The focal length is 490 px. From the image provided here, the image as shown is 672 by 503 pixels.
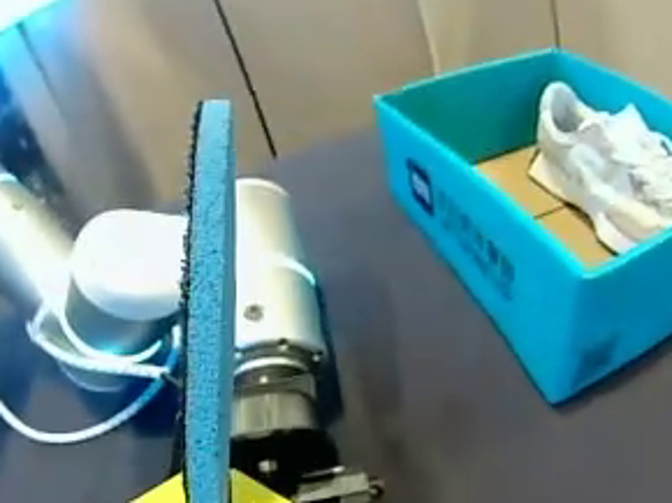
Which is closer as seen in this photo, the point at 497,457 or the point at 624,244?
the point at 497,457

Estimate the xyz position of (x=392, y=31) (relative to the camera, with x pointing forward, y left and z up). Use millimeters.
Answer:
(1615, -236, 776)

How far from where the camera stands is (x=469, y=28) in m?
1.68

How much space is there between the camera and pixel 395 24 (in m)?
1.60

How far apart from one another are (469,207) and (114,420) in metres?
0.40

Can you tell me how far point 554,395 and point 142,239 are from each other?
0.36 metres

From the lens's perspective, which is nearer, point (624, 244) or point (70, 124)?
point (624, 244)

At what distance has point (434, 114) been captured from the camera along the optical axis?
23.85 inches

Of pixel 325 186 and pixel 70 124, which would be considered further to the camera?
pixel 70 124

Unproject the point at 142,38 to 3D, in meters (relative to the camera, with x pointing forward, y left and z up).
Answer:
(1.553, 0.655, 0.794)

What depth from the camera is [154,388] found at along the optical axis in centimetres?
46.0

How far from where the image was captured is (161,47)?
1585 mm

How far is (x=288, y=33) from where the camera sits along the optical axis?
5.293ft

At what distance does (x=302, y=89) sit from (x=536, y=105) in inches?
48.64

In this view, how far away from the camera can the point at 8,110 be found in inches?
66.14

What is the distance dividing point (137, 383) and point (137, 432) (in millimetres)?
66

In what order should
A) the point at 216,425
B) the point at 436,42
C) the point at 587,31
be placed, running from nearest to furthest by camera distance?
the point at 216,425, the point at 436,42, the point at 587,31

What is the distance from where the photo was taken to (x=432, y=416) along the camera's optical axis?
39.0 cm

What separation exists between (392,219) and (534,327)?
0.28 metres

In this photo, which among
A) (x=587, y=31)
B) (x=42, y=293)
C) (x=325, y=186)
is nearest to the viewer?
(x=42, y=293)

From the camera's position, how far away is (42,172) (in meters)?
1.84

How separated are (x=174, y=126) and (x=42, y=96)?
0.56 m

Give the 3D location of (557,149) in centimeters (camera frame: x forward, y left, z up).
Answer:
(52.9, -26.7, 12.1)
